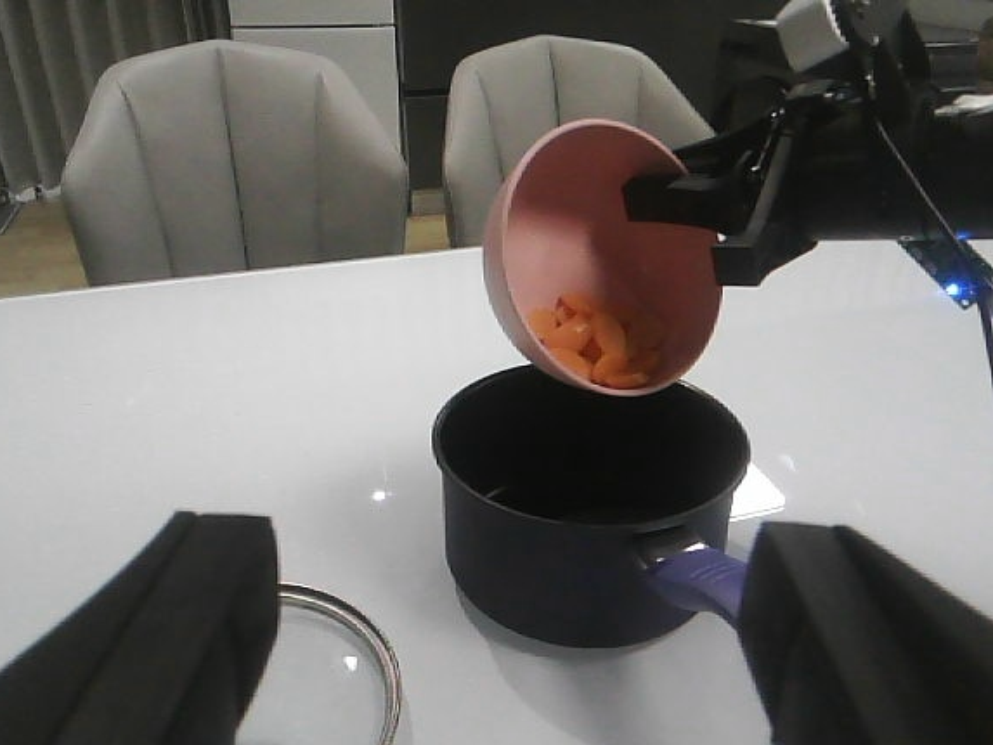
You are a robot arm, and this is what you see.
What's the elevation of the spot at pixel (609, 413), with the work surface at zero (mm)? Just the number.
60
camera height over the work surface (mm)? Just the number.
333
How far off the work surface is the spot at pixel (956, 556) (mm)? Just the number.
0
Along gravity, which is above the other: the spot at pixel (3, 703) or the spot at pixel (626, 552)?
spot at pixel (3, 703)
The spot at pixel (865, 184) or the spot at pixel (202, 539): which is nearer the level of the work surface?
spot at pixel (865, 184)
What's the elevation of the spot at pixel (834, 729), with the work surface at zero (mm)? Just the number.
265
